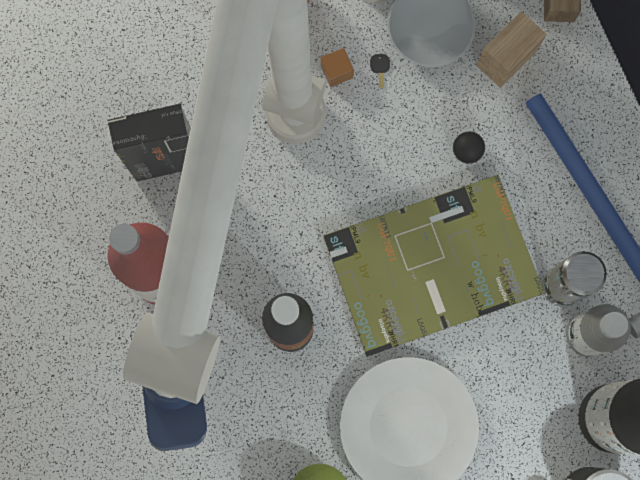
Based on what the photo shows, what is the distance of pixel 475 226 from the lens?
1462 mm

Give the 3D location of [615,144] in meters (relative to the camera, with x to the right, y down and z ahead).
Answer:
(0.395, -0.128, 1.498)

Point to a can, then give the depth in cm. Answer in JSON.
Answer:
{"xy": [574, 279], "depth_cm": 133.2}

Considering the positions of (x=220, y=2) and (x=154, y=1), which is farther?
(x=154, y=1)

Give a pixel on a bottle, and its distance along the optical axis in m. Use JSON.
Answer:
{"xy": [598, 330], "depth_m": 1.340}

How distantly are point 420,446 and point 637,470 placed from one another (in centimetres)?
27.7

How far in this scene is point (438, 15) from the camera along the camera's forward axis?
5.000 ft

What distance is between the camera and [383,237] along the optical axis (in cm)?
146.0

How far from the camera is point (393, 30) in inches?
59.30

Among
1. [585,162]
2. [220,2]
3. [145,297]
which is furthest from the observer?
[585,162]

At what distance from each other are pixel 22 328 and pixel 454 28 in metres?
0.699

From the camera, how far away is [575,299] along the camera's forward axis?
1377 mm

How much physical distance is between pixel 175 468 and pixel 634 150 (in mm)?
733

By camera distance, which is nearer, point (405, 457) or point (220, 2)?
point (220, 2)

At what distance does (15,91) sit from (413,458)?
71.8 centimetres

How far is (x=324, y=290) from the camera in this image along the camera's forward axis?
146.4 centimetres

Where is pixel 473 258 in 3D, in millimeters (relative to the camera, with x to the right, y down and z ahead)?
(199, 24, 1455)

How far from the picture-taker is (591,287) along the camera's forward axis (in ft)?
4.364

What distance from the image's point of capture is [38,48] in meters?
1.520
